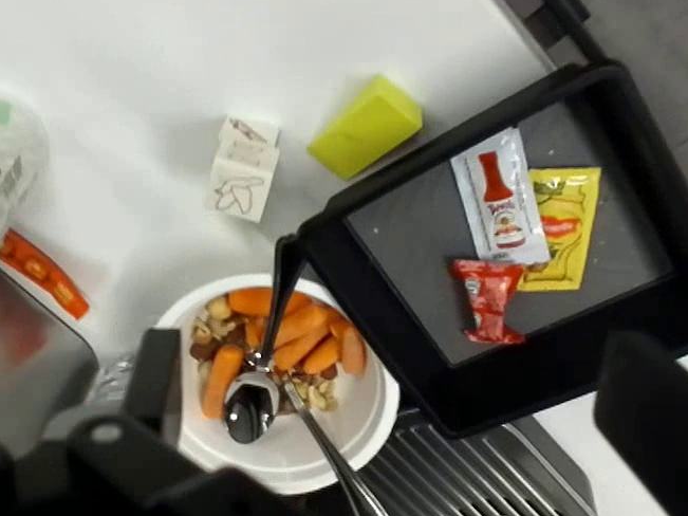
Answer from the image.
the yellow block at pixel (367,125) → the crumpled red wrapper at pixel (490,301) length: 0.124 metres
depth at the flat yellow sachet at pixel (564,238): 0.439 metres
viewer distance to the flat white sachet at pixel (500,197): 0.428 metres
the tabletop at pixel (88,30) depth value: 0.410 metres
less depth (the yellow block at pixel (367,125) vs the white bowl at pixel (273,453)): the yellow block
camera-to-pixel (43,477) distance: 0.107 metres
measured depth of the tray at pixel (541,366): 0.469 metres
